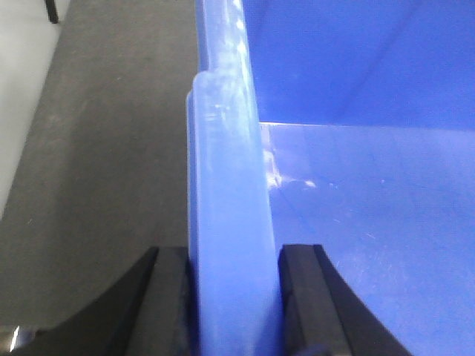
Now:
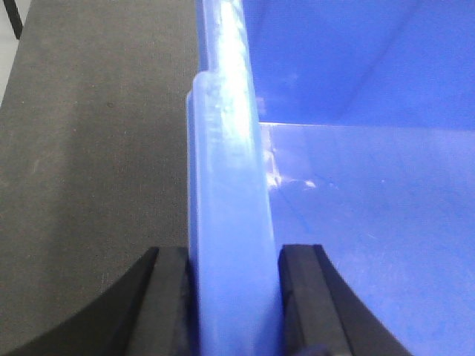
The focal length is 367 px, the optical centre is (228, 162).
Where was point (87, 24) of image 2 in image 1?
[88, 24]
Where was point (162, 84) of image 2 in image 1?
[162, 85]
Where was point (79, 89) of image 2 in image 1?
[79, 89]
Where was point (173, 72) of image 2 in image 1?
[173, 72]
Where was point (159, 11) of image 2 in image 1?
[159, 12]
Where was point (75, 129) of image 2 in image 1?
[76, 129]
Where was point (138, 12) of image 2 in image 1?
[139, 13]
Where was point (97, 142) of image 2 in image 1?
[98, 141]
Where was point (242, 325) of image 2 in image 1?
moved
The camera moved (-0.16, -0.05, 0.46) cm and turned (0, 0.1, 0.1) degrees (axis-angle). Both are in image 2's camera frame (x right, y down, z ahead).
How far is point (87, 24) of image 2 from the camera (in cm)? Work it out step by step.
Match in image 1: (88, 24)
Lens distortion: small
With the camera's turn undone = (88, 24) rotated by (0, -0.1, -0.1) degrees = (87, 24)
Parallax in x = 87 - 87 = 0 px, too small to triangulate
Estimated depth ~ 61.8 cm
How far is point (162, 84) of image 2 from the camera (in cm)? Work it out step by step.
Match in image 1: (162, 85)
Lens distortion: small
With the camera's turn undone = (162, 85) rotated by (0, -0.1, -0.1) degrees = (161, 85)
Parallax in x = 161 - 162 = -1 px, too small to triangulate
Estimated depth ~ 56.0 cm
